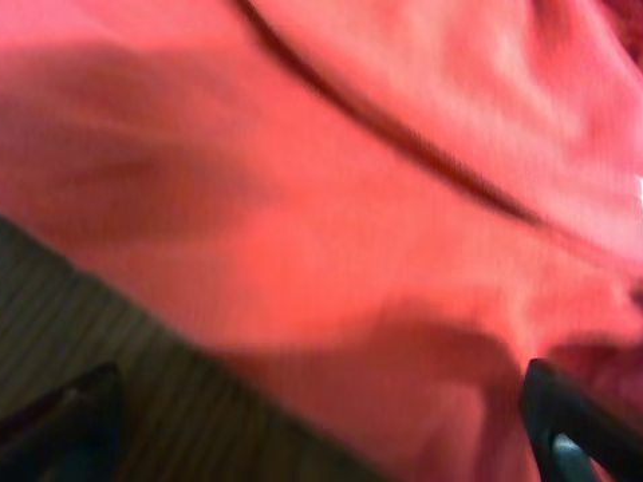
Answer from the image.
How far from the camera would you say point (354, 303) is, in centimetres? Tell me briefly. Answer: From where the picture was taken, point (354, 303) is about 10.7 centimetres away.
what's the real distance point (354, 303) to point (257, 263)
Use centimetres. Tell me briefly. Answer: The 3D distance between point (354, 303) and point (257, 263) comes to 2.6 centimetres.
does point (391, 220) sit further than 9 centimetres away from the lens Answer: Yes.
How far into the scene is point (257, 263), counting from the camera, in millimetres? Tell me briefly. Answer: Point (257, 263) has a depth from the camera of 110 millimetres.
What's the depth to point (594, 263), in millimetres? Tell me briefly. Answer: Point (594, 263) lies at roughly 113 millimetres from the camera.
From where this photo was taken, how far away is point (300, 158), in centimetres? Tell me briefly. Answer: The camera sees point (300, 158) at a depth of 12.2 centimetres.
